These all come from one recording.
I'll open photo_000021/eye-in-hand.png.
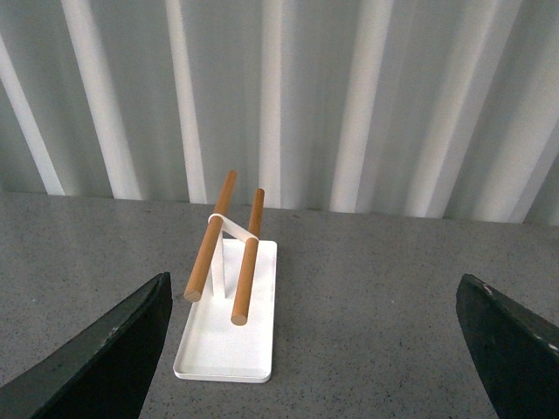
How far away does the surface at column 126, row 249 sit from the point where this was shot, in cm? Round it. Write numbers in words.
Fifty-seven centimetres.

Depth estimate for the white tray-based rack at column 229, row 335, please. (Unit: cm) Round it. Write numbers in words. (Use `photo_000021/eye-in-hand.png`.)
Forty-three centimetres.

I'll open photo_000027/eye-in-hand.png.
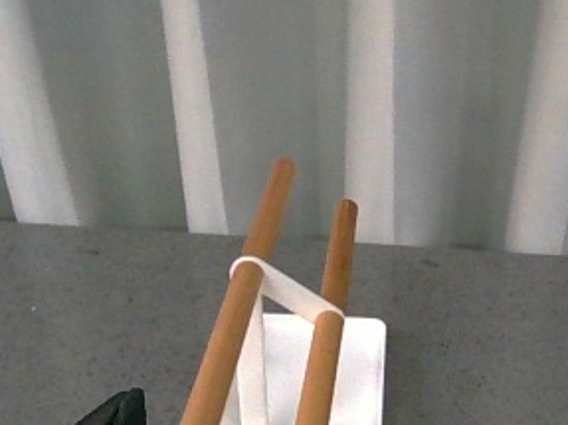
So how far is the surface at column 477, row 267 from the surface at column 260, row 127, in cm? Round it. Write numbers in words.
Twenty-two centimetres.

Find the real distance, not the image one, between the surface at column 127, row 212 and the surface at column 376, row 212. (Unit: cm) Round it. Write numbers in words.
Twenty-four centimetres.

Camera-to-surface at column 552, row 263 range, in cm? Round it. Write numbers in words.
Sixty-six centimetres.

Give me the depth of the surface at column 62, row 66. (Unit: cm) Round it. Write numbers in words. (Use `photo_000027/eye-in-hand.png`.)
Sixty-eight centimetres.

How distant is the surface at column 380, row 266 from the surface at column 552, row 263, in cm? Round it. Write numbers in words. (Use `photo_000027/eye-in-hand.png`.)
Fifteen centimetres.

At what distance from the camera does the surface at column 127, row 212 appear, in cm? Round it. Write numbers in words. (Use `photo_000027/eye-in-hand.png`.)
Seventy-seven centimetres.

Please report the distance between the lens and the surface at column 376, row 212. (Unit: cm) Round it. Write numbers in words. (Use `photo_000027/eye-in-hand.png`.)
Sixty-nine centimetres.

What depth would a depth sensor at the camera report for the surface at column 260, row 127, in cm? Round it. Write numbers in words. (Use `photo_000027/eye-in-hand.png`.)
Sixty-eight centimetres.

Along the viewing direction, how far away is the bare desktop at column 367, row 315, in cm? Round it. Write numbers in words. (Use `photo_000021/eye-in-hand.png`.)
Forty-seven centimetres.

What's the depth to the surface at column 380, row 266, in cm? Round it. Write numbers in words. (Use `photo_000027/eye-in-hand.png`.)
Sixty-seven centimetres.

